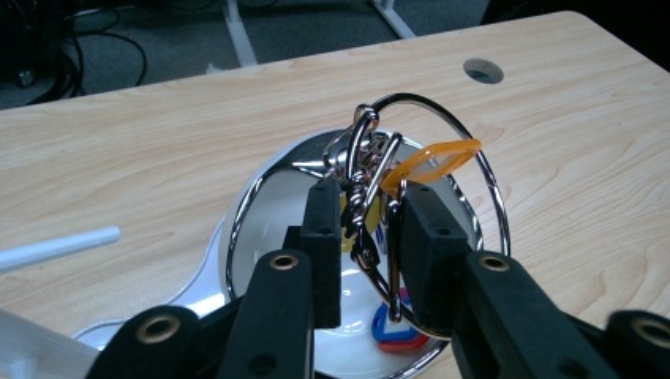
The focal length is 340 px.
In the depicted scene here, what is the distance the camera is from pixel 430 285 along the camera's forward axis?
0.257 feet

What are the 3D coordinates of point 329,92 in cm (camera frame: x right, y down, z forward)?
(-0.6, -10.3, 36.3)

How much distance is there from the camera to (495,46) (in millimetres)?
445

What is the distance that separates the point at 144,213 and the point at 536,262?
0.31m

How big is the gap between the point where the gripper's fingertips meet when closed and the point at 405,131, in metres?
0.24

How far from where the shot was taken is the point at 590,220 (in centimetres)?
30.0

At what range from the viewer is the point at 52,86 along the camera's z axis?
3.892ft

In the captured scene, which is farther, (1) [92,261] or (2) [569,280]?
(2) [569,280]

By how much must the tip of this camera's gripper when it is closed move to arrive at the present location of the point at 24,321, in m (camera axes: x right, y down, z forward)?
(-0.130, 0.044, 0.019)

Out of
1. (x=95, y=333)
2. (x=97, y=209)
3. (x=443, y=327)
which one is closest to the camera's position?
(x=443, y=327)

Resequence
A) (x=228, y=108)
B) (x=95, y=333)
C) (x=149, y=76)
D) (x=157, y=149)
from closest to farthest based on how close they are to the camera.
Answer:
1. (x=95, y=333)
2. (x=157, y=149)
3. (x=228, y=108)
4. (x=149, y=76)

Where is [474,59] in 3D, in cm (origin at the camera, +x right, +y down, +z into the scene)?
(17.3, -16.3, 42.5)

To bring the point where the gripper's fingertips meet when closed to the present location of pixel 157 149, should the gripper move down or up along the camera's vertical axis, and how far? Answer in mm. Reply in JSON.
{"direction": "up", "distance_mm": 43}

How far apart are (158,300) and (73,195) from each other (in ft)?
0.39

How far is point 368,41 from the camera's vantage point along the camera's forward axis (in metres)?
1.54

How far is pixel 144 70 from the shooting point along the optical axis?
4.211 feet

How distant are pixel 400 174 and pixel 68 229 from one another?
10.08 inches

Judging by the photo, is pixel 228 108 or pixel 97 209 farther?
pixel 228 108

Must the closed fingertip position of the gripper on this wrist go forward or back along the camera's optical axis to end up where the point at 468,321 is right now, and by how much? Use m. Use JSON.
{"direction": "back", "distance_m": 0.042}

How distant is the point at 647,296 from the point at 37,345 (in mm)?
384

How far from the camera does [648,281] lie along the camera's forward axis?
0.27 m

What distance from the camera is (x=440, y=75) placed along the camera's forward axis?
1.305 ft

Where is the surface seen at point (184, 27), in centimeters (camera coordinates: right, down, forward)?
(-64.6, -69.4, 145.5)

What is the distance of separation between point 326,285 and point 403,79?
349 mm

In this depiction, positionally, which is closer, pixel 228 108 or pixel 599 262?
pixel 599 262

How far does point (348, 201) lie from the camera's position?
0.12 metres

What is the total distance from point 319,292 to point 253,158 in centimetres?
24.0
